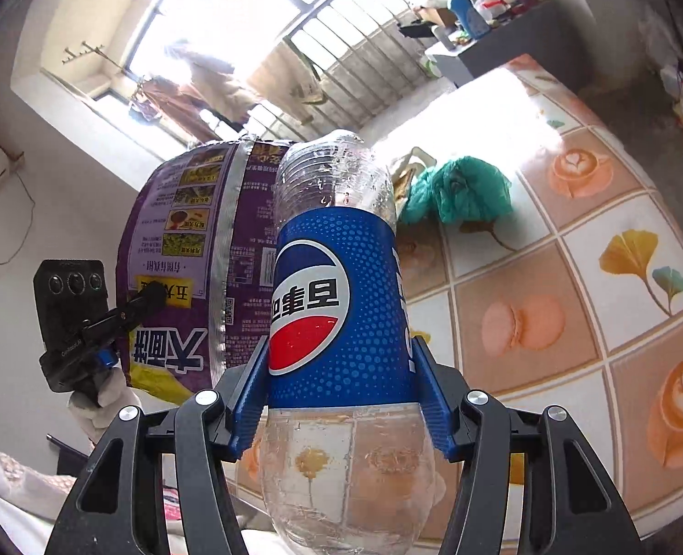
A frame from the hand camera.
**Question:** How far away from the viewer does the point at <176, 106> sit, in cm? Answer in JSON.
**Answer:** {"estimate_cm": 153.1}

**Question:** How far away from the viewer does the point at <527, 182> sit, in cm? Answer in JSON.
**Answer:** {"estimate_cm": 19.9}

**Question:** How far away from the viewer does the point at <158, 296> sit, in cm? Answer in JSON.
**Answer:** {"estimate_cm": 17.5}

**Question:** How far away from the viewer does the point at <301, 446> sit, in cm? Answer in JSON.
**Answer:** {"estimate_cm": 7.9}

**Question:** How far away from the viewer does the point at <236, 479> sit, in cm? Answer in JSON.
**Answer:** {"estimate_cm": 26.7}

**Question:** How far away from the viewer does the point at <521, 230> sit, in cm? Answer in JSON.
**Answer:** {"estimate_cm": 18.7}

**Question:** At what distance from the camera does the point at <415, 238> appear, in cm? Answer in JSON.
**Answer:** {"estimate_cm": 27.9}

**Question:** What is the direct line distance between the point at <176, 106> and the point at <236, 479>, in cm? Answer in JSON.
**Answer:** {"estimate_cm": 224.6}

